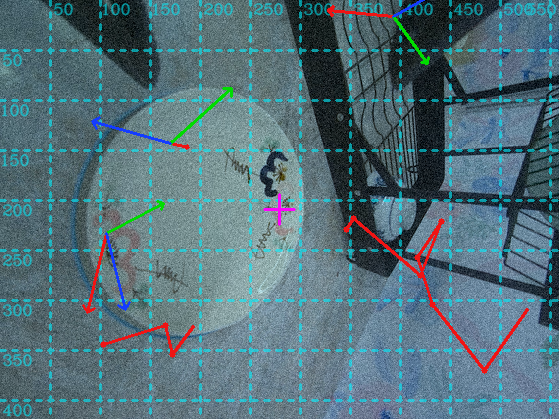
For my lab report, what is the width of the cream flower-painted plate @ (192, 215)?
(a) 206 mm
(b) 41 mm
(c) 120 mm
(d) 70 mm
a
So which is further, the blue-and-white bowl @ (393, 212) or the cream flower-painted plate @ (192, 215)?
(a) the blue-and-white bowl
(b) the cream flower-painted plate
a
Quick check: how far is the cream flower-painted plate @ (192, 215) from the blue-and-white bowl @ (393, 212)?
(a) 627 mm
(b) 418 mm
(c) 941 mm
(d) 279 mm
d
